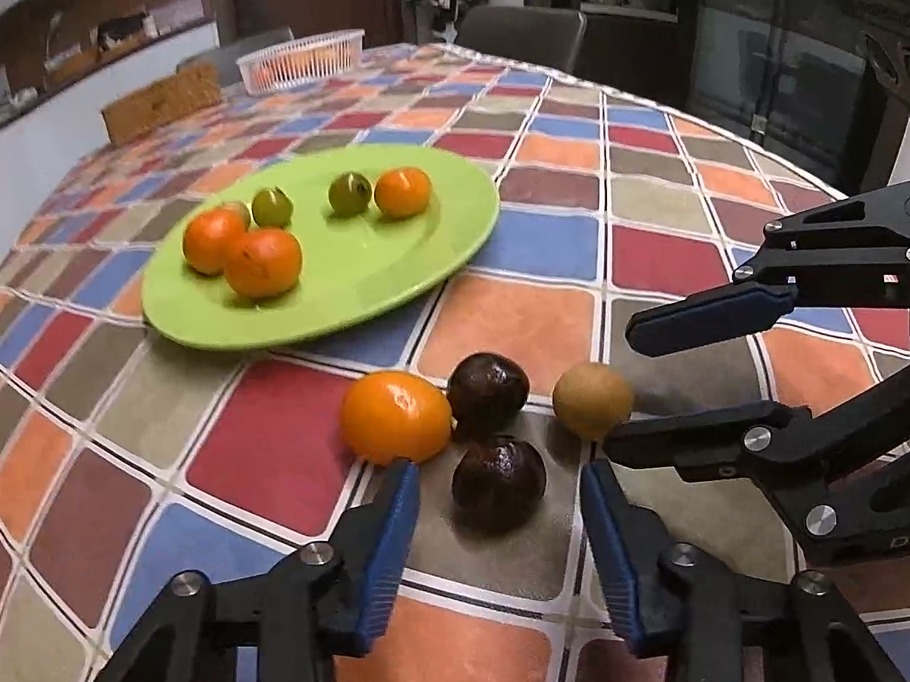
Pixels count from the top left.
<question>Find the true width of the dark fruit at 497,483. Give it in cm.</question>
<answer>around 2.8 cm</answer>
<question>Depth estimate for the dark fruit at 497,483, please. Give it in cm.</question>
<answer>around 12.6 cm</answer>
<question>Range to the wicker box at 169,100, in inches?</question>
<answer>around 23.6 in</answer>
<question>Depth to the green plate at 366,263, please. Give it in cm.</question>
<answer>around 22.8 cm</answer>
